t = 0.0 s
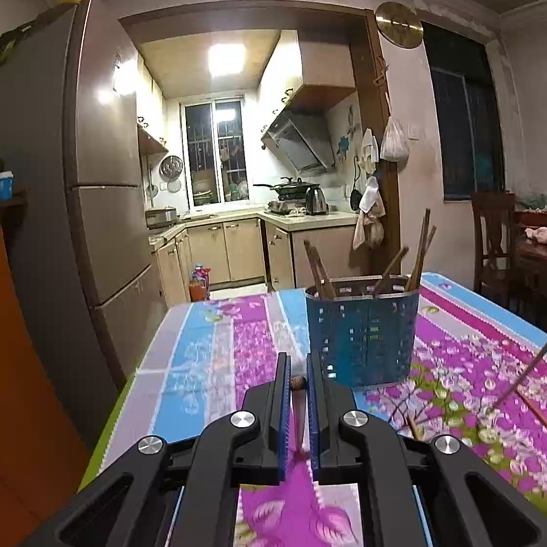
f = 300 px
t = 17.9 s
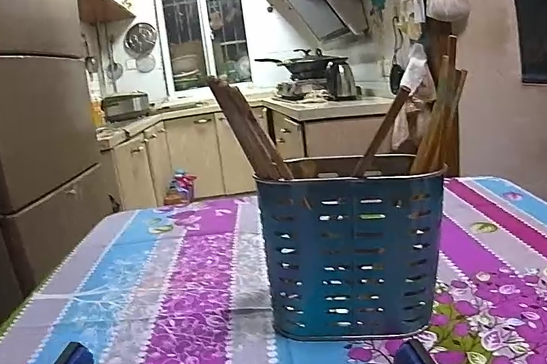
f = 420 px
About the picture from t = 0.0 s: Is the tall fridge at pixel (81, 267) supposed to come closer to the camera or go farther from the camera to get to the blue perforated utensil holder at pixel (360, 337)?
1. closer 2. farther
1.

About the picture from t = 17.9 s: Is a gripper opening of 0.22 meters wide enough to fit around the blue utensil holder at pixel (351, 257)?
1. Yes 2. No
1.

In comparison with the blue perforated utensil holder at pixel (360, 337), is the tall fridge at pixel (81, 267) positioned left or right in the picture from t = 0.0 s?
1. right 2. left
2.

